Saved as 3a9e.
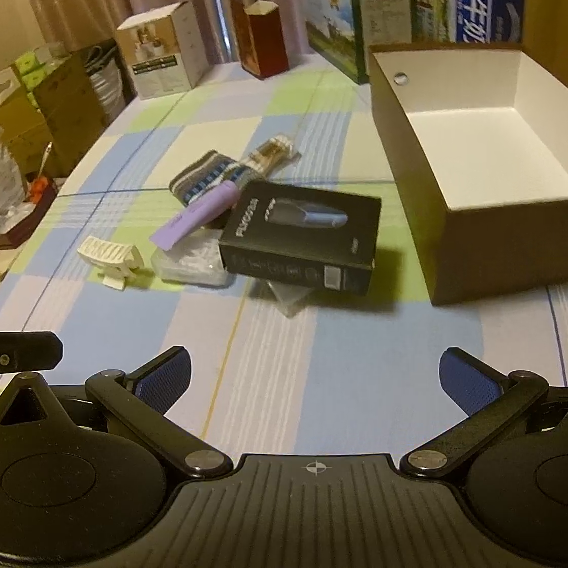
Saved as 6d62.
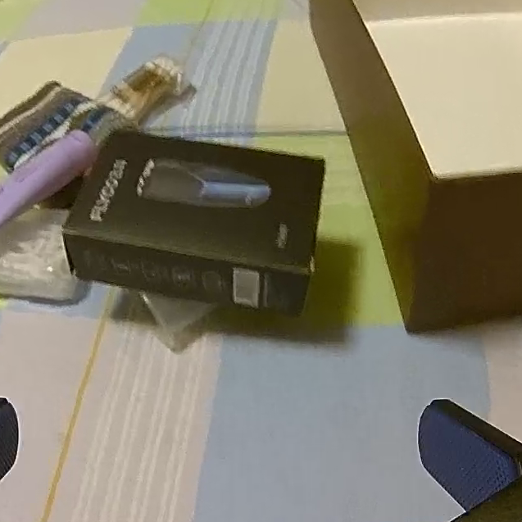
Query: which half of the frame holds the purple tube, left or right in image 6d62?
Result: left
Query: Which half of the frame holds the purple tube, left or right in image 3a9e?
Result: left
